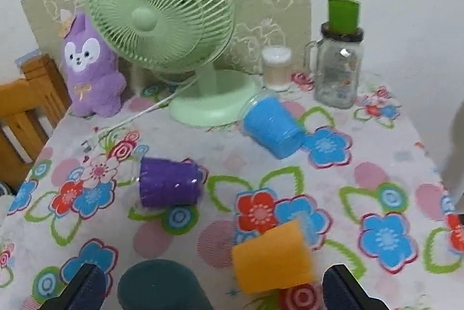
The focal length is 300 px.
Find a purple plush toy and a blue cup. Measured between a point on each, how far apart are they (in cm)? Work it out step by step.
Purple plush toy: pixel (94, 79), depth: about 51.3 cm
Blue cup: pixel (267, 121), depth: about 39.7 cm
Difference in the image plane: about 32.6 cm
Depth difference = 51.3 - 39.7 = 11.6 cm
Straight-line distance = sqrt(difference in the image plane^2 + depth difference^2) = sqrt(32.6^2 + 11.6^2) = 34.6 cm
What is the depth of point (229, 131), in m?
0.477
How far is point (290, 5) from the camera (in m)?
0.472
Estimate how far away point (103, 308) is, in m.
0.309
